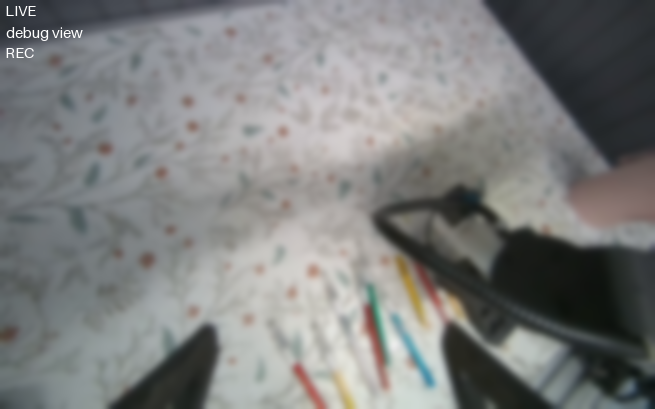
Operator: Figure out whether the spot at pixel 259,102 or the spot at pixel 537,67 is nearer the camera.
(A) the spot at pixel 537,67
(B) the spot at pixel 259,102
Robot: B
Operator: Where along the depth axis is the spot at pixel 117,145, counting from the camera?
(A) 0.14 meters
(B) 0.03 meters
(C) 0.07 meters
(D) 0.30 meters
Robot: D
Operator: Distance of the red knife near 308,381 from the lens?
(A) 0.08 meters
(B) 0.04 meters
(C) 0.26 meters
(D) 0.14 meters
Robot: C
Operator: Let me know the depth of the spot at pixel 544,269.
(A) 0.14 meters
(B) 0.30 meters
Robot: A
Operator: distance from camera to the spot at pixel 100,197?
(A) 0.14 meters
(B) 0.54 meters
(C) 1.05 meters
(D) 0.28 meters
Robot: D
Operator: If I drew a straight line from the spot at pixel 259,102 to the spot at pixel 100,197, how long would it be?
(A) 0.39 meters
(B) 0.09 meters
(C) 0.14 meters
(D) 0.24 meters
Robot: D
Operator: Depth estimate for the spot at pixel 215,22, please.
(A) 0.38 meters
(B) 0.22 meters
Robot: A
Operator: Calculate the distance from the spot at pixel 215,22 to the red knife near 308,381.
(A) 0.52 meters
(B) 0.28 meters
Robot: A
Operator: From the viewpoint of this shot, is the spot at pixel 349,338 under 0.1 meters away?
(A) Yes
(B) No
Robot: B
